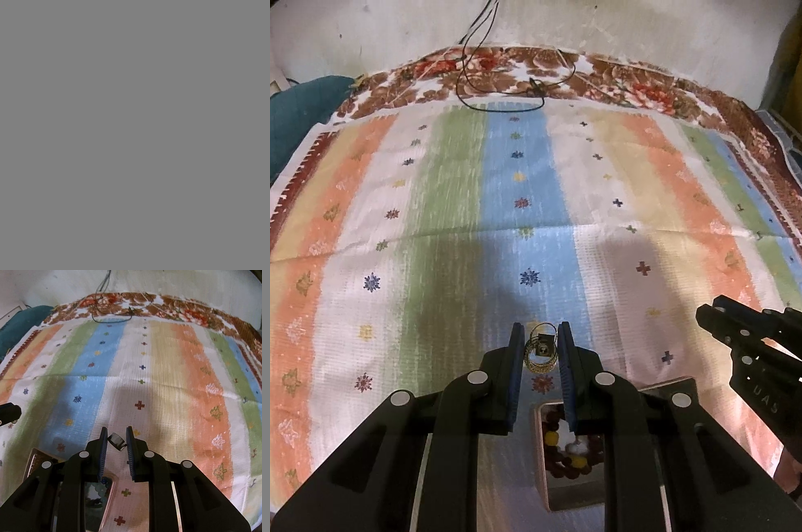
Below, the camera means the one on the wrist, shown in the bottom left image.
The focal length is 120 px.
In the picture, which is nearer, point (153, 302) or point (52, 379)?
point (52, 379)

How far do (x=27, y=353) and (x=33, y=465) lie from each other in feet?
1.79

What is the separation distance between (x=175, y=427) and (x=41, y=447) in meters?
0.28

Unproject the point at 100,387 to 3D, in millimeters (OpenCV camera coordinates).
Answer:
(-71, -32, 283)

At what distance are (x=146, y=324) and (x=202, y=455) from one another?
516mm

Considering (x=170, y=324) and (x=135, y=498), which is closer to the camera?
(x=135, y=498)

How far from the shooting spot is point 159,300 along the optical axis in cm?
55.0

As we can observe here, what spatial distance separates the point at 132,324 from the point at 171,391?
1.201 feet

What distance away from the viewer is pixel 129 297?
592 millimetres

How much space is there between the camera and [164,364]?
322 millimetres

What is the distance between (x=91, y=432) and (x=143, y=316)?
57.6 cm

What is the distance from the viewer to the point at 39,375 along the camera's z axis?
0.31 metres

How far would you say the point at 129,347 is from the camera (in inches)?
14.36

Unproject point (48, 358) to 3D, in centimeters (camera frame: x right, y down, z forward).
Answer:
(-29.1, -15.5, 35.7)

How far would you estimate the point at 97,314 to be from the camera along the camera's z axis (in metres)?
0.54

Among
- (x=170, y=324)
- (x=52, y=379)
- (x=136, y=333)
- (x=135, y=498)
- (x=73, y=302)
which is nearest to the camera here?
(x=135, y=498)

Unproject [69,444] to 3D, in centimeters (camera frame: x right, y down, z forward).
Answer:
(-12.1, 8.7, 21.5)

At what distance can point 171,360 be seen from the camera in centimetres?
33.1

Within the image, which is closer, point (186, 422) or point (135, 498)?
point (135, 498)

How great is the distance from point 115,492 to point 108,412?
157 millimetres

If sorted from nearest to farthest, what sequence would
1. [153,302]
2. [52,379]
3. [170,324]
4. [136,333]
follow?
[52,379]
[136,333]
[170,324]
[153,302]

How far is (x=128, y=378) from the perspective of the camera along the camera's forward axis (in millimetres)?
294

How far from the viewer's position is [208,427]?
230mm
